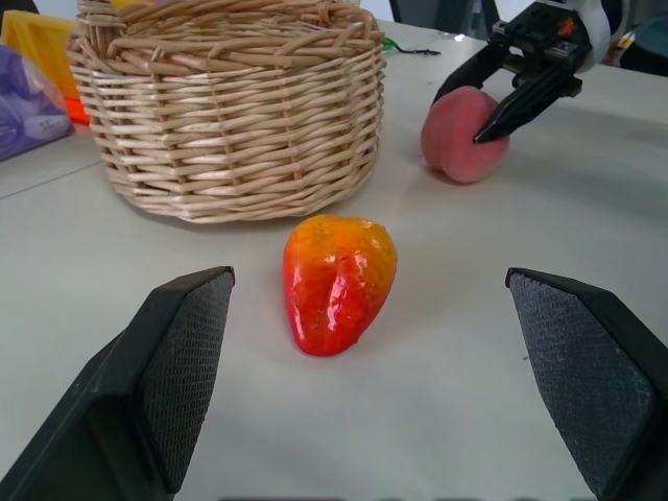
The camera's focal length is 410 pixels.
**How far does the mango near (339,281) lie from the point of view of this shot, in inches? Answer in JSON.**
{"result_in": 7.1}

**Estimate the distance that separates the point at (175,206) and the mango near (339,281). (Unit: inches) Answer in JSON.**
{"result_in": 4.6}

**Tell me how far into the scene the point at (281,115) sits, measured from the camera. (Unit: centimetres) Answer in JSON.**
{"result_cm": 21.9}

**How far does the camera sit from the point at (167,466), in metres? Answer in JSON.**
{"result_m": 0.066}

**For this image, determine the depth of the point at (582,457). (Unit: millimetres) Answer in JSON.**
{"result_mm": 74}

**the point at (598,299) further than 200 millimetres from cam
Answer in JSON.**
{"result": false}

